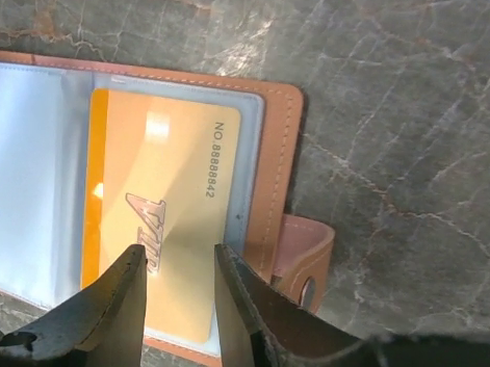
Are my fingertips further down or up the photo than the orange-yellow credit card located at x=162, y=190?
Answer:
The fingertips are further down in the photo.
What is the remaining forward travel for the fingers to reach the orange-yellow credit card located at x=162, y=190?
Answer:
Estimated 2.0 centimeters.
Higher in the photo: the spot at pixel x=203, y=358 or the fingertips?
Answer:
In the photo, the fingertips appear higher than the spot at pixel x=203, y=358.
